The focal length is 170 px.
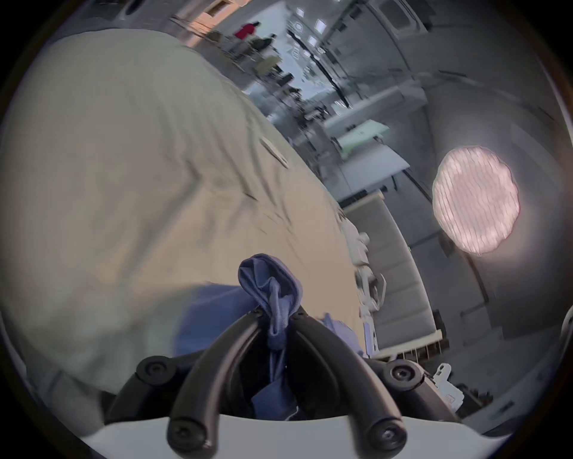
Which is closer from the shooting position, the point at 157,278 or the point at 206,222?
the point at 157,278

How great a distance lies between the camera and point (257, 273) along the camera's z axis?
0.110 meters

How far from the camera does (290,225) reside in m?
0.482

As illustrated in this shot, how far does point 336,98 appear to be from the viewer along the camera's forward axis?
5.279 m

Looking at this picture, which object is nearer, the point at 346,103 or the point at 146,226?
the point at 146,226

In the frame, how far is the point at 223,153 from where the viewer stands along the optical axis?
35.3 centimetres

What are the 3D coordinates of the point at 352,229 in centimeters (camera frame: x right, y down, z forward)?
(43.1, -0.7, 105.1)

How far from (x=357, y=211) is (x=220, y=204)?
50.35 inches

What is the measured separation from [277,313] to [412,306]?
102.4 centimetres

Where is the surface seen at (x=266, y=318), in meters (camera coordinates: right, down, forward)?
(-0.012, 0.051, 0.090)

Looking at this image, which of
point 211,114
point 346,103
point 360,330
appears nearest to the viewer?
point 211,114

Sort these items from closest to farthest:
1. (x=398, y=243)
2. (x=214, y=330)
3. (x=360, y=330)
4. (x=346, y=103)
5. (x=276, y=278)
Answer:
(x=276, y=278)
(x=214, y=330)
(x=360, y=330)
(x=398, y=243)
(x=346, y=103)

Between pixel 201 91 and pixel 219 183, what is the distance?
396 mm

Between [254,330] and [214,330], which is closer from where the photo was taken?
[254,330]

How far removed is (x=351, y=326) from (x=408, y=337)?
48.8 centimetres

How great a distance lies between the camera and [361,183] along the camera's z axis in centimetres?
292.5

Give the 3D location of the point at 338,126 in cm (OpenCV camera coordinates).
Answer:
(179.1, -359.0, 498.7)

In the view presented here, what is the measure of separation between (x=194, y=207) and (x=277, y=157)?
0.501 meters

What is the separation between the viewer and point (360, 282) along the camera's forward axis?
2.772 feet

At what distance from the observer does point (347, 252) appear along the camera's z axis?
921 millimetres

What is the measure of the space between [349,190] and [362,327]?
9.308 feet

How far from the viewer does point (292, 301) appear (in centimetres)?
9.8

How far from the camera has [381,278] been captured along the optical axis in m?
0.834
